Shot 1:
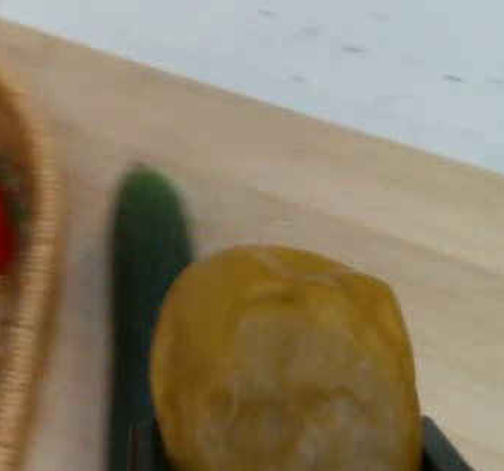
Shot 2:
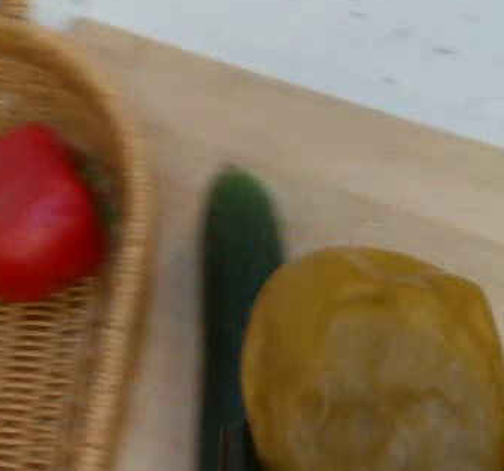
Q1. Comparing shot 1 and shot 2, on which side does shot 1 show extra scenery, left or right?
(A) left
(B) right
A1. (B)

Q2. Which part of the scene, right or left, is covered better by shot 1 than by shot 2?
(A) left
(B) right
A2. (B)

